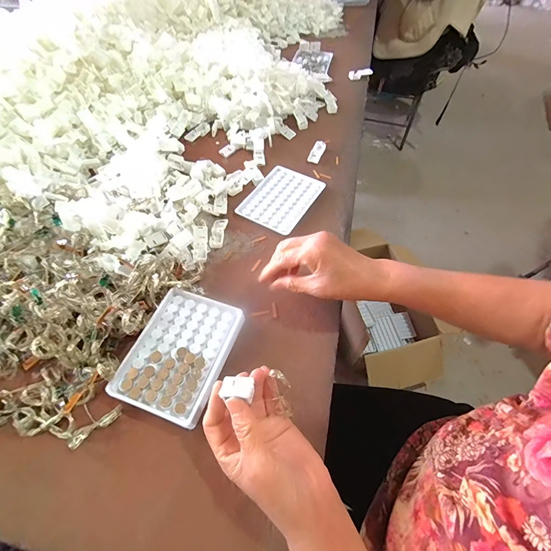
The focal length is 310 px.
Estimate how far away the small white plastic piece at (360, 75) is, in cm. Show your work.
Endpoints: (348, 76), (372, 72)
True span ~ 6.1 cm
Span in the image = sqrt((372 - 348)**2 + (76 - 72)**2) = 24 px
Depth = focal length * true span / span in the image = 310 * 6.1 / 24 = 78.8 cm
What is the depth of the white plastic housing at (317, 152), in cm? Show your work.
Endpoints: (323, 141), (311, 163)
True span ~ 4.7 cm
Span in the image = sqrt((323 - 311)**2 + (163 - 141)**2) = 25 px
Depth = focal length * true span / span in the image = 310 * 4.7 / 25 = 58.3 cm
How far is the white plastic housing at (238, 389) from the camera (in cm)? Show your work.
Endpoints: (218, 391), (254, 391)
True span ~ 3.1 cm
Span in the image = 254 - 218 = 36 px
Depth = focal length * true span / span in the image = 310 * 3.1 / 36 = 26.7 cm
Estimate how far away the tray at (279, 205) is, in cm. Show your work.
Endpoints: (234, 211), (325, 184)
True span ~ 15.2 cm
Span in the image = sqrt((325 - 234)**2 + (211 - 184)**2) = 95 px
Depth = focal length * true span / span in the image = 310 * 15.2 / 95 = 49.6 cm
